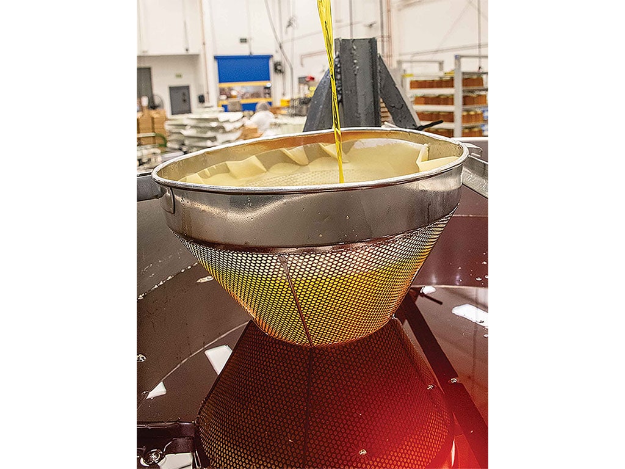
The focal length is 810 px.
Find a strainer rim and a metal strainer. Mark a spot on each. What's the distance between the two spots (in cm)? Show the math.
Strainer rim: at (311, 187), depth ≈ 96.7 cm
Metal strainer: at (315, 236), depth ≈ 99.2 cm
Difference across the image ≈ 5.9 cm
Depth difference = 99.2 − 96.7 = 2.5 cm
Total distance = √(difference across the image² + depth difference²) = √(5.9² + 2.5²) = 6.4 cm
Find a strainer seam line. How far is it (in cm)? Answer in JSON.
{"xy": [295, 296], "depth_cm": 106.9}
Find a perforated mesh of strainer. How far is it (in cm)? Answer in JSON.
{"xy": [321, 283], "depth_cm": 105.6}
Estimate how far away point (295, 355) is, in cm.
114.5
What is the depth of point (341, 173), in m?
1.374
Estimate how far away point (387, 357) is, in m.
1.135
